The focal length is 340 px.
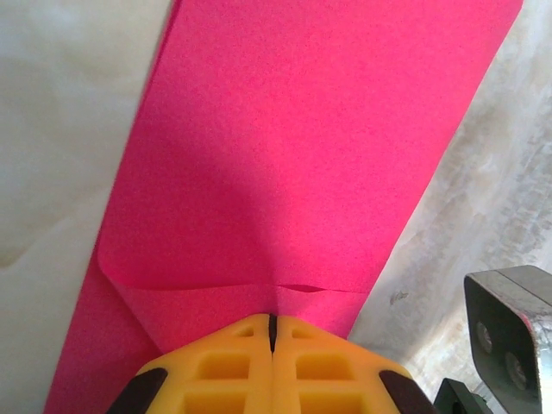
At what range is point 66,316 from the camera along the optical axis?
59mm

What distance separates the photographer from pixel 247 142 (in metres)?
0.068

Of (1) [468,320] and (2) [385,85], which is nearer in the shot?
(2) [385,85]

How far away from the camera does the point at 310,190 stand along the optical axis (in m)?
0.085

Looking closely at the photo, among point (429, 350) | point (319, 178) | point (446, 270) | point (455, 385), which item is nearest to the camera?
point (319, 178)

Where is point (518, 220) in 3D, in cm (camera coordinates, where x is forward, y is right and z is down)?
(23.1, 17.1, 0.7)

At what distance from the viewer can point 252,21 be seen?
0.059 meters

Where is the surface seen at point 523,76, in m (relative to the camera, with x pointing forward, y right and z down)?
(0.146, 0.110, -0.058)

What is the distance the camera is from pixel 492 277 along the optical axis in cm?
11.4

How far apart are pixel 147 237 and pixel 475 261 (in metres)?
0.202

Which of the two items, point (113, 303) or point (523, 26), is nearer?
point (113, 303)

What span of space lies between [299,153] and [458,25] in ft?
0.230

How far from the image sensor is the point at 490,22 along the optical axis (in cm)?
11.2

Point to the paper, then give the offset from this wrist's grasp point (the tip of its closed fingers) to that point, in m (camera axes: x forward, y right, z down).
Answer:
[293, 172], offset (-0.015, 0.005, -0.043)

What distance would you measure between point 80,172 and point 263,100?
3.5 centimetres

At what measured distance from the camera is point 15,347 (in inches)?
2.17

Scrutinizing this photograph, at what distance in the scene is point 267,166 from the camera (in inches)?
2.88
